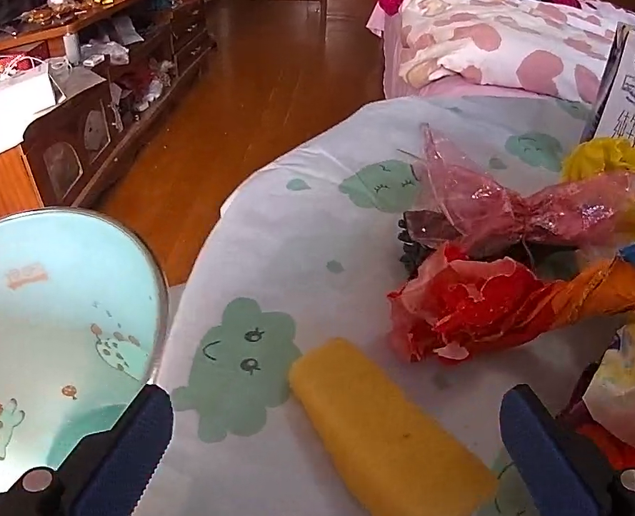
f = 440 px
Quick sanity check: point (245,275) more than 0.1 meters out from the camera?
Yes.
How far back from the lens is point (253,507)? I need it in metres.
0.130
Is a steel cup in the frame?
No.
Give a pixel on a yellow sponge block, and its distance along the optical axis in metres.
(390,437), 0.125 meters
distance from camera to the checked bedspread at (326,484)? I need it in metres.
Checked bedspread not visible.
